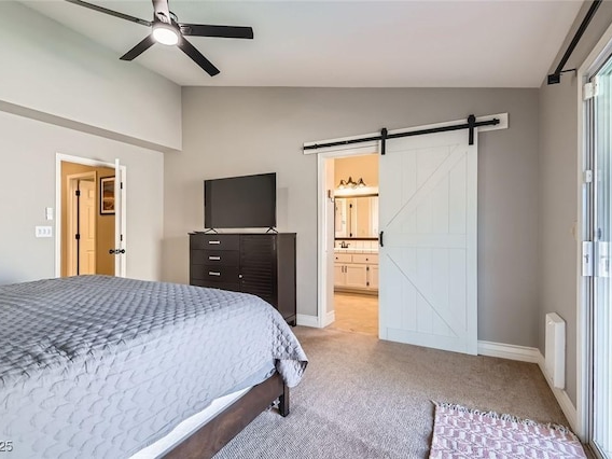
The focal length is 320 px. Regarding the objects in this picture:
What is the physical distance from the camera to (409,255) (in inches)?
131

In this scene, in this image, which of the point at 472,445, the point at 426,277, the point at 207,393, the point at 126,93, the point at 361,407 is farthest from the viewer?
the point at 126,93

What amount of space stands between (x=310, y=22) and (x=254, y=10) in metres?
0.42

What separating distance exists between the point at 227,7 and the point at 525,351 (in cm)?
378

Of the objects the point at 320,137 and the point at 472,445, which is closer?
the point at 472,445

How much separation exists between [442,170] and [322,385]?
223 cm

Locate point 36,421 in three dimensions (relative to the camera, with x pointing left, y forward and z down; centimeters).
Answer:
(75, 88, 54)

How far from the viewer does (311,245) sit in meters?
3.90

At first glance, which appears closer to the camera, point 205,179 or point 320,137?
point 320,137

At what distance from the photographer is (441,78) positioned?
300 cm

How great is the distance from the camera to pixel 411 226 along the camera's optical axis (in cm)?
333

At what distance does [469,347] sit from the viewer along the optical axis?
3069 mm

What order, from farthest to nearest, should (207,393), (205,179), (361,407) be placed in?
(205,179) > (361,407) > (207,393)

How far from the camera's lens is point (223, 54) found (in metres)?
3.24

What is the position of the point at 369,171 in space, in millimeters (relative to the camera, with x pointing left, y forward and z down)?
(-1157, 6024, -1066)

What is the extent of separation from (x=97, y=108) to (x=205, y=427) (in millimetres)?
3635

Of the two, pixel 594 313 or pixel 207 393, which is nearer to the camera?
pixel 207 393

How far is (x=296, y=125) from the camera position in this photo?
396 centimetres

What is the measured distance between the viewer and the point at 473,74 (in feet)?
9.25

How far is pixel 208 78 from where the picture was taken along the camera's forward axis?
4.13 meters

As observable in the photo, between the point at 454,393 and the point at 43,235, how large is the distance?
4.15 metres

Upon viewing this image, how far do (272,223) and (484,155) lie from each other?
2.33m

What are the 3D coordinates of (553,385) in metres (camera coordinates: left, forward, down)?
(-1.67, 2.25, 1.06)
